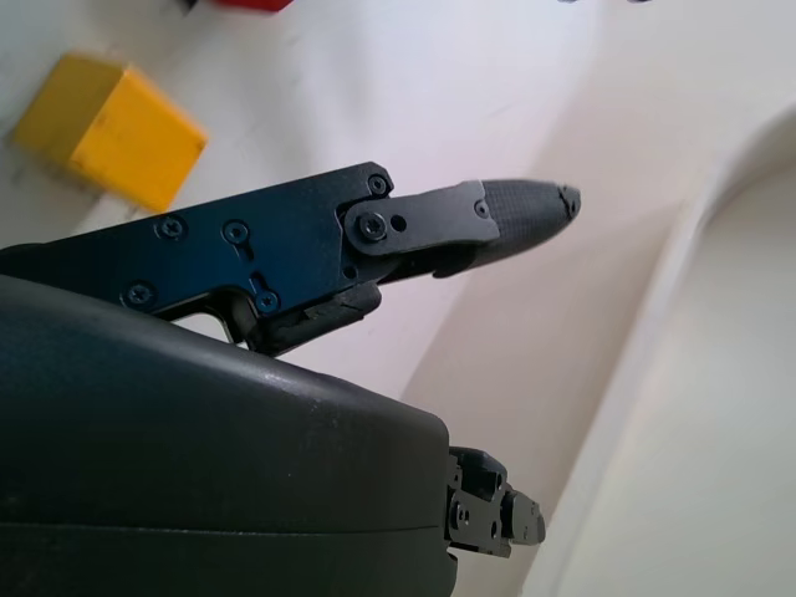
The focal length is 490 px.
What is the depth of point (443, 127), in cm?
51.2
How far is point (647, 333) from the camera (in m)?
0.66
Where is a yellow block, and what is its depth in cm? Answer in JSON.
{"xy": [110, 131], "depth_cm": 19.8}
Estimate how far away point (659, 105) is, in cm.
84.2
